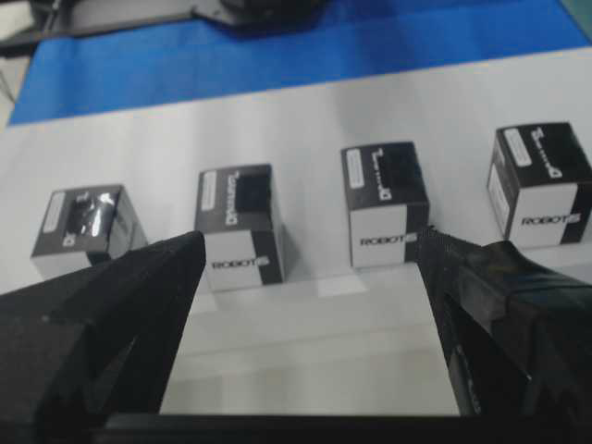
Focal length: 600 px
**Could you estimate how far the box seen at x=385, y=190 is from the camera?
A. 0.756 meters
B. 0.357 meters
C. 1.601 meters**
B. 0.357 meters

**How wide is the box seen at x=385, y=190 from the gripper's point of view?
A. 0.046 meters
B. 0.026 meters
C. 0.081 meters**
A. 0.046 meters

**The length of the box seen at x=385, y=190 is what?
A. 0.366 meters
B. 0.076 meters
C. 0.217 meters
D. 0.128 meters**
B. 0.076 meters

